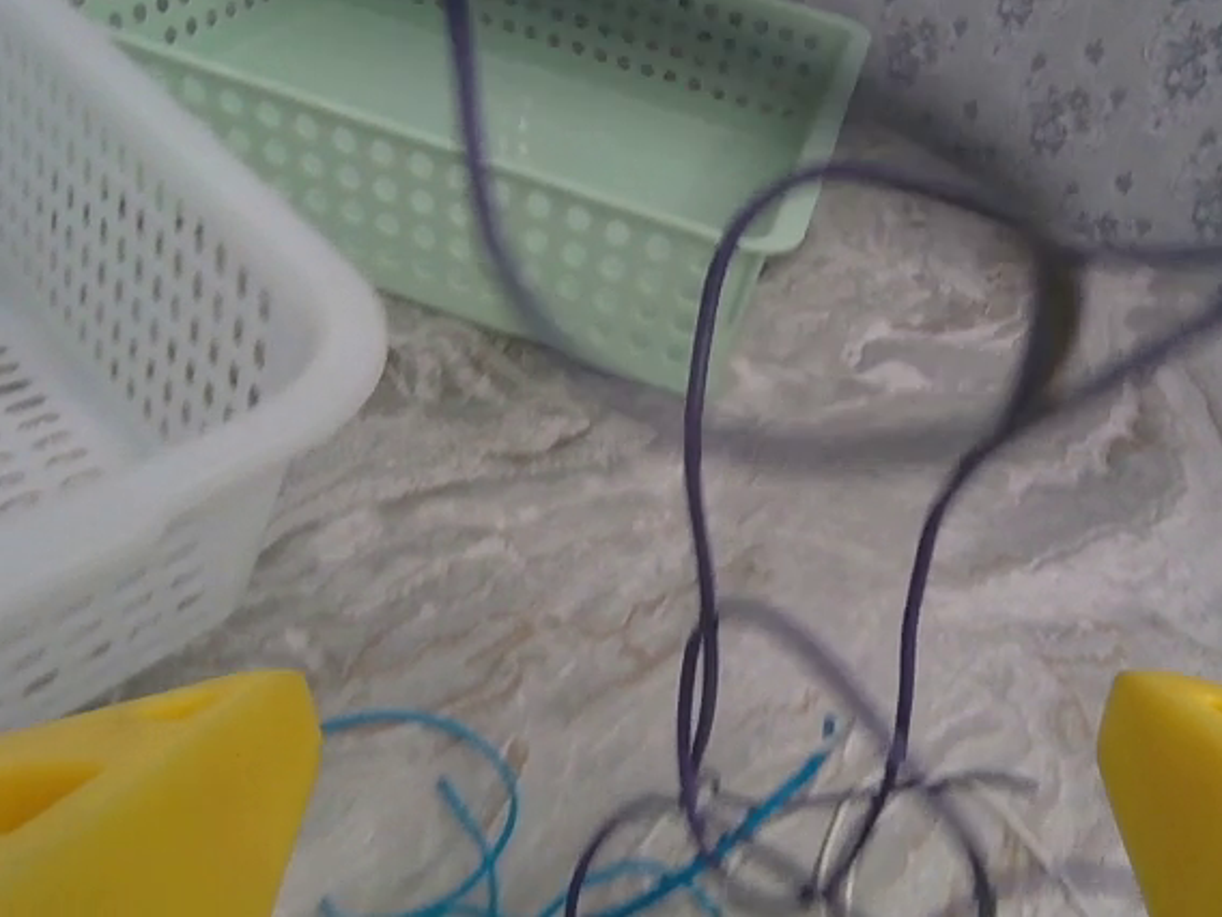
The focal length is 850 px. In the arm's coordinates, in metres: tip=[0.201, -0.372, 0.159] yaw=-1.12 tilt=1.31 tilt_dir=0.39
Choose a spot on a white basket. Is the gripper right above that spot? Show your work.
White basket: at (190, 336)
Going straight down, the gripper lands: below the image
Gap right in the image: about -0.124 m
Gap up in the image: about 0.133 m
Image right, in the arm's axes = (cos(yaw), sin(yaw)) = (cos(-1.12), sin(-1.12)) = (0.436, -0.900)
Image up, in the arm's axes = (-sin(yaw), cos(yaw)) = (0.900, 0.436)
Move = gap right * image right + gap up * image up = -0.124 * (0.436, -0.900) + 0.133 * (0.900, 0.436) = (0.066, 0.170) m
Goal = tip + move = (0.201, -0.372) + (0.066, 0.170) = (0.267, -0.202) m
Distance to move = sqrt(0.066^2 + 0.170^2) = 0.182 m
Lined up (within 0.02 m)? 0.182 >= 0.02, so no
